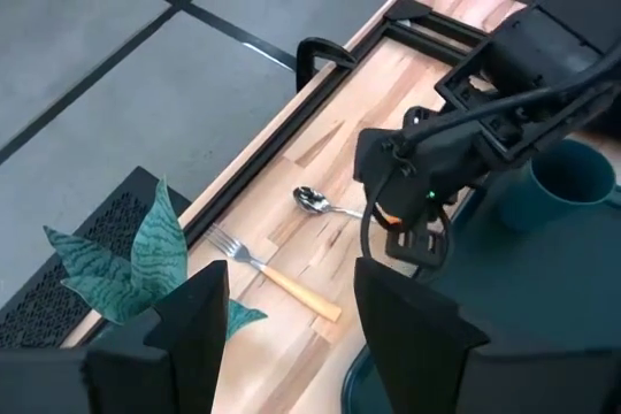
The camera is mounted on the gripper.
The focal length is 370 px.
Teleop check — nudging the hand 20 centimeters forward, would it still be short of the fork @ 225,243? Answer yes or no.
yes
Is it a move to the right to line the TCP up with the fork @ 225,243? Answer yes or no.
no
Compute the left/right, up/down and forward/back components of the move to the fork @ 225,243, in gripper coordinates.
left 5.4 centimeters, down 16.2 centimeters, forward 37.1 centimeters
